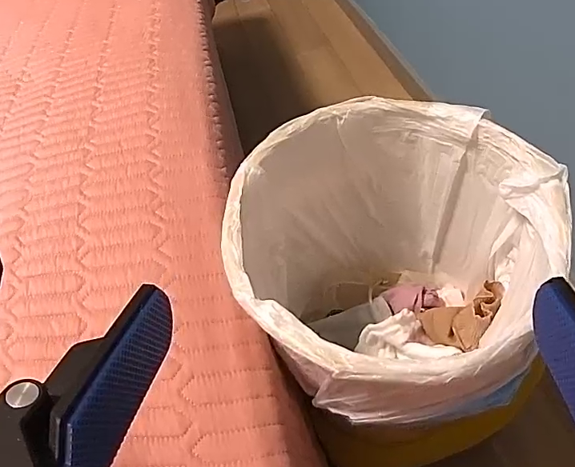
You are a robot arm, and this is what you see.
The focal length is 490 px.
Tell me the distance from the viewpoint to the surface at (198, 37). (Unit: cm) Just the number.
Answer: 59.4
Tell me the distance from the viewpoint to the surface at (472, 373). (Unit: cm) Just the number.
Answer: 25.7
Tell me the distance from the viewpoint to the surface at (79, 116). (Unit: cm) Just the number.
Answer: 49.5
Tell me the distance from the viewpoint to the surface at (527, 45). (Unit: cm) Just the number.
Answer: 67.5
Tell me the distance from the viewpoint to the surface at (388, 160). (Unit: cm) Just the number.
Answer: 44.8
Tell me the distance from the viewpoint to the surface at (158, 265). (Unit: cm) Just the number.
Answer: 35.9
